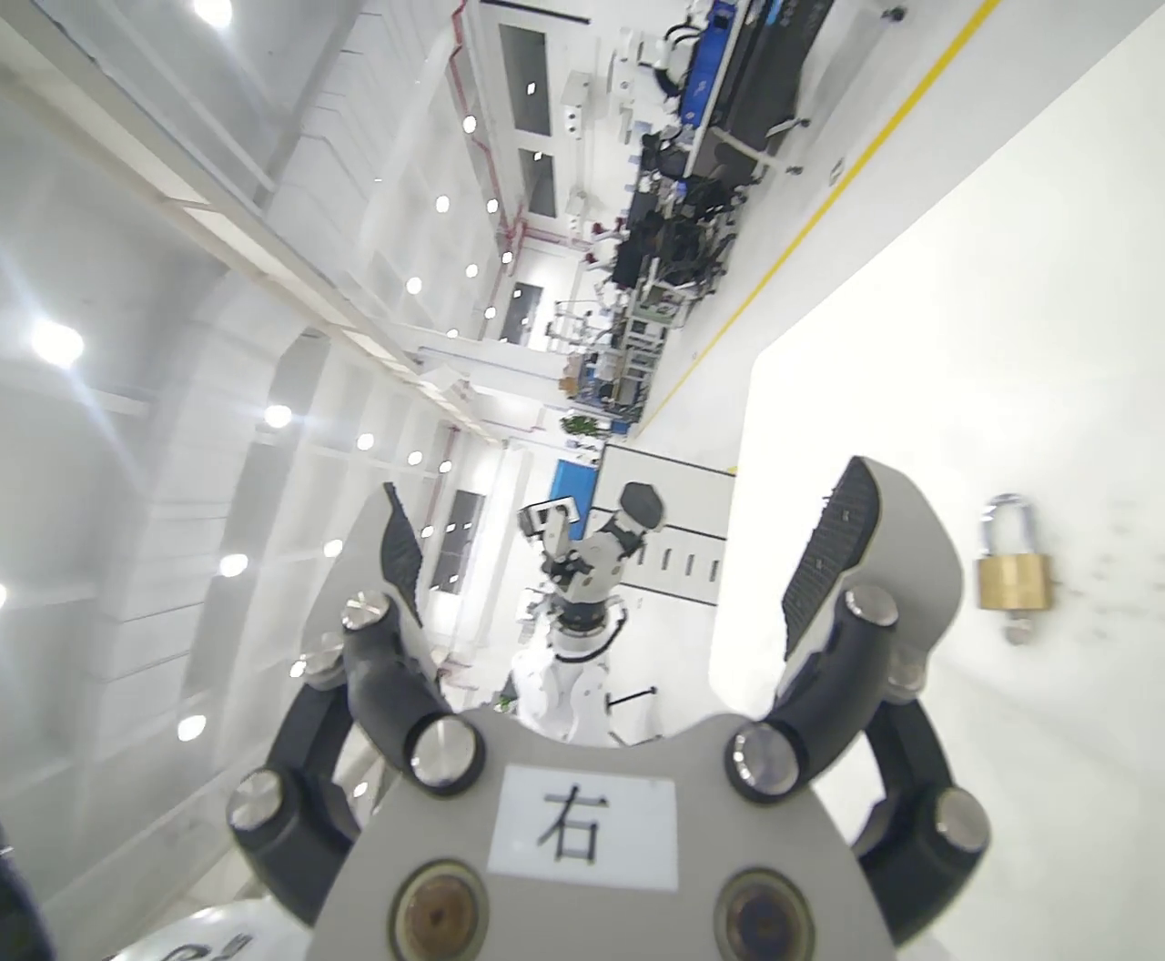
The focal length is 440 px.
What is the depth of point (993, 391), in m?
0.316
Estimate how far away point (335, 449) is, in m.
5.543
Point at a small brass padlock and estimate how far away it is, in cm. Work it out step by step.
Position in the image: (1013, 581)
Edge pixels: (1009, 493), (1018, 642)
Span in pixels = √((1018 − 1009)² + (642 − 493)²) = 149 px
Actual span ≈ 9.6 cm
Distance from the camera = focal length × actual span ÷ span in pixels = 440 × 9.6 ÷ 149 = 28.3 cm
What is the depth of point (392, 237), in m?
5.237
